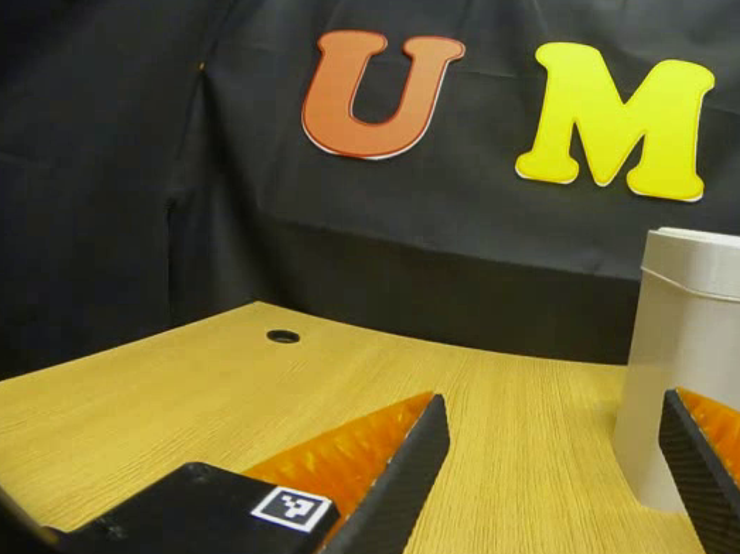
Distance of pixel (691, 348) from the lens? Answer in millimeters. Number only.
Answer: 244
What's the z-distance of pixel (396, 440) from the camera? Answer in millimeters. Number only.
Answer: 128
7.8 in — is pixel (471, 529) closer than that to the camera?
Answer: no
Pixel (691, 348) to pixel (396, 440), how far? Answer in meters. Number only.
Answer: 0.234
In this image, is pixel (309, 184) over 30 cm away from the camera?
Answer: yes
